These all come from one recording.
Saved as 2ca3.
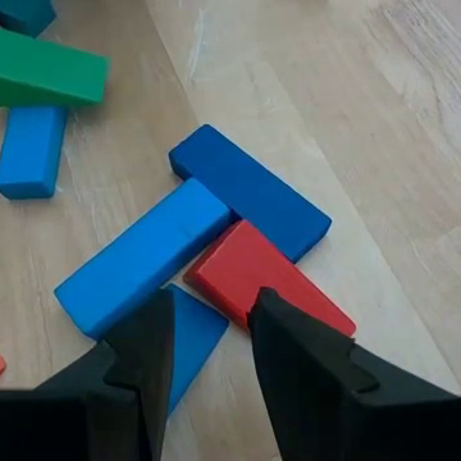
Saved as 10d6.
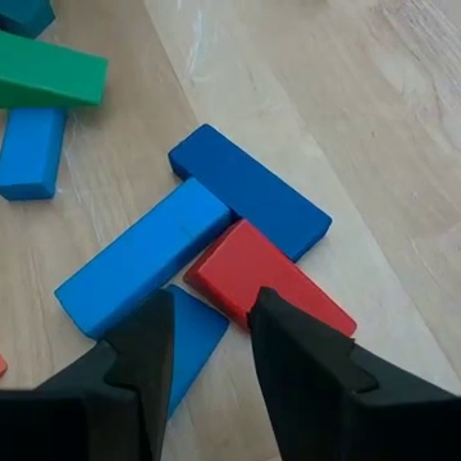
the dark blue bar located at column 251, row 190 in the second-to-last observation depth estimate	17 cm
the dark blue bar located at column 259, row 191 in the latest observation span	7 cm
